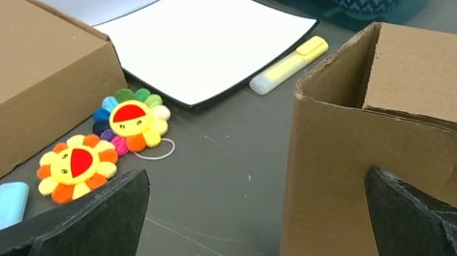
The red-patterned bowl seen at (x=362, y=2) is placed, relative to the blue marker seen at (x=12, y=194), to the right in this shot.
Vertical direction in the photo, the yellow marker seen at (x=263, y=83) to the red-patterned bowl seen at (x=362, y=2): up.
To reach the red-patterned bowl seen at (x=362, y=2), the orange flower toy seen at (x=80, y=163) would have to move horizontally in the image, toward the right.
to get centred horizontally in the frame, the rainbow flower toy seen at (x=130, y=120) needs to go right.
